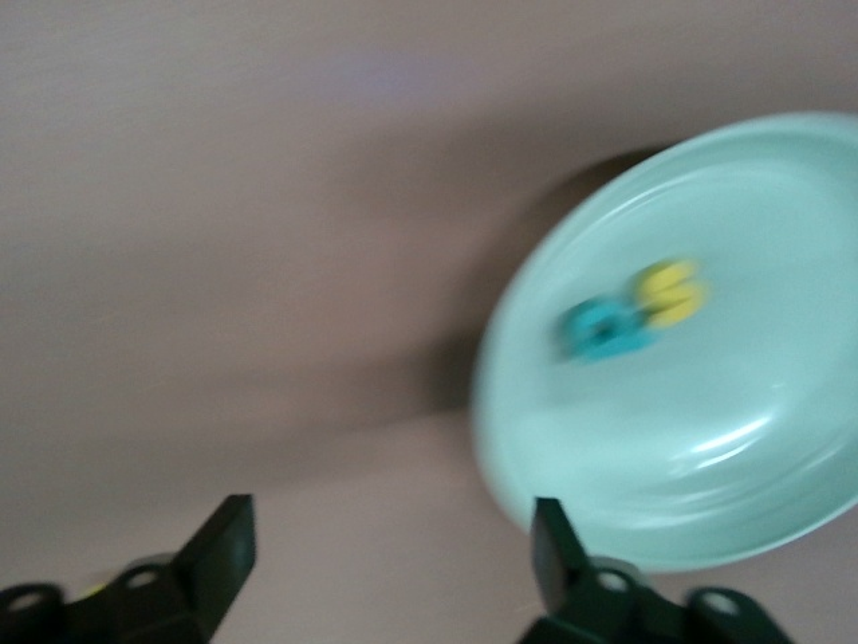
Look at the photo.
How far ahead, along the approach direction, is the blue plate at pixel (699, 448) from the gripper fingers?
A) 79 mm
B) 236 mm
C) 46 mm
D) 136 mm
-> A
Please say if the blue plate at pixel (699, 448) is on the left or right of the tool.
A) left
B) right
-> B
